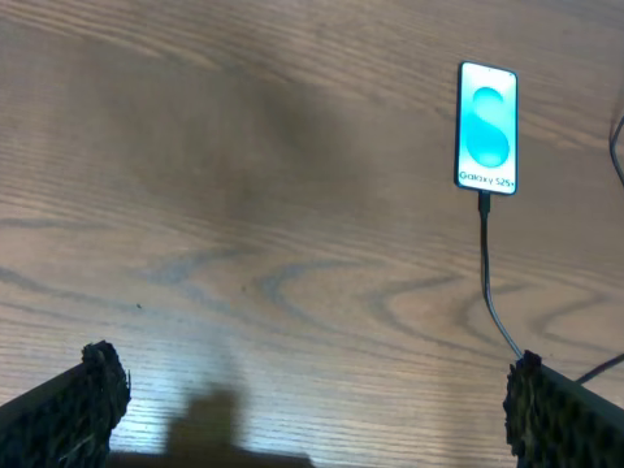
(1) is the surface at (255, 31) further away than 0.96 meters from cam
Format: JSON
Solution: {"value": false}
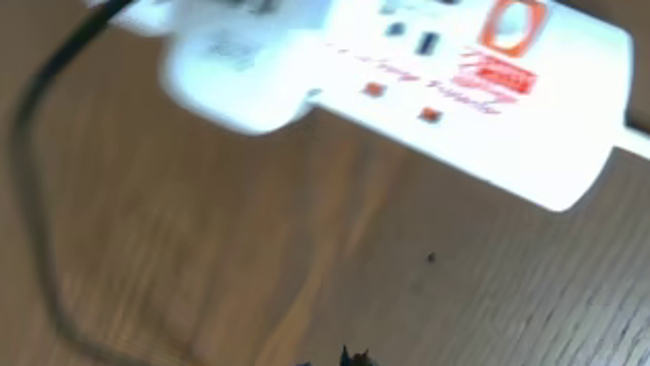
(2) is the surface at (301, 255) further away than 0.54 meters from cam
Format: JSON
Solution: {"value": false}
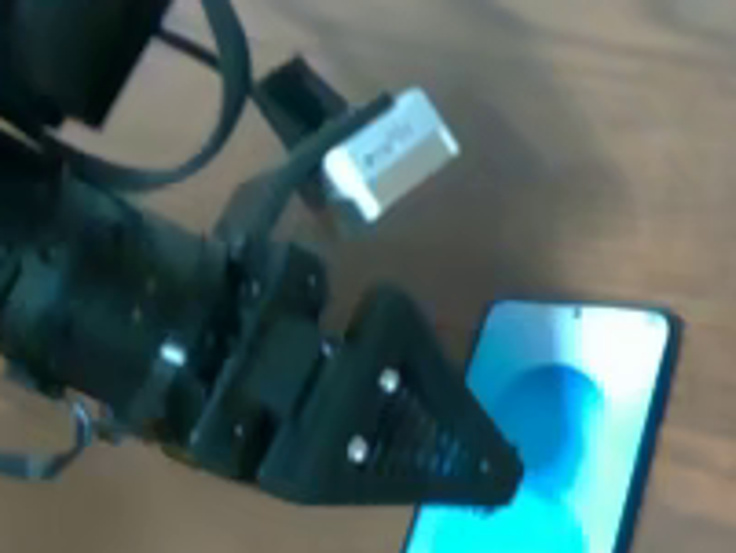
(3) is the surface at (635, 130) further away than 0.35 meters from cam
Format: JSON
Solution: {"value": true}
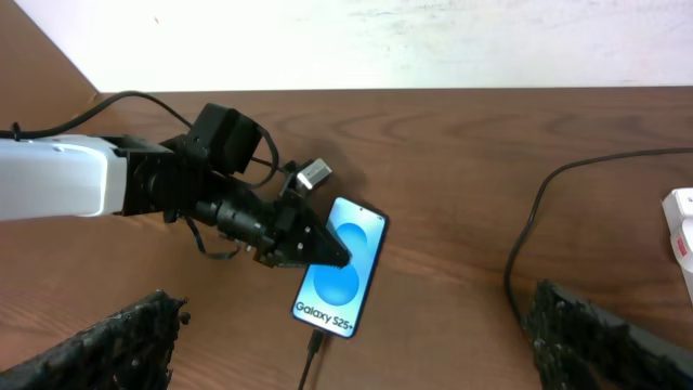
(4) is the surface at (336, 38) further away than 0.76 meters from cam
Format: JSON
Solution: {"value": false}
